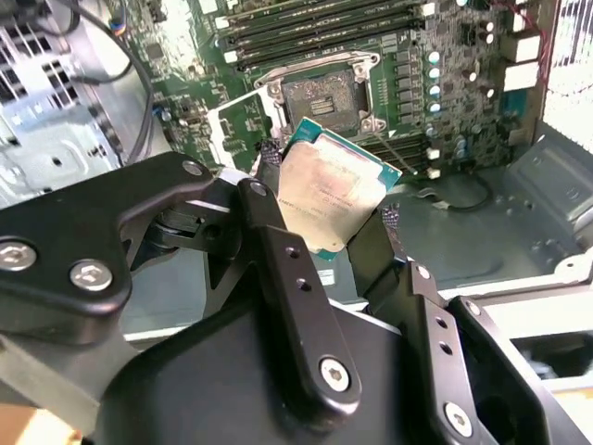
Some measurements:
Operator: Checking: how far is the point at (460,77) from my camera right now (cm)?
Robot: 29.5 centimeters
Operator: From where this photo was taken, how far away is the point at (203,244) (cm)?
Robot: 10.6 centimeters
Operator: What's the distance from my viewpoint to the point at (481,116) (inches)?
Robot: 12.3 inches
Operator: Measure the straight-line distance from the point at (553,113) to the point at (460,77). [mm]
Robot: 74 millimeters
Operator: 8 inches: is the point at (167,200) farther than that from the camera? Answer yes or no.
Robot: no
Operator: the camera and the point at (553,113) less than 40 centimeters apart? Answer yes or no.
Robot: yes
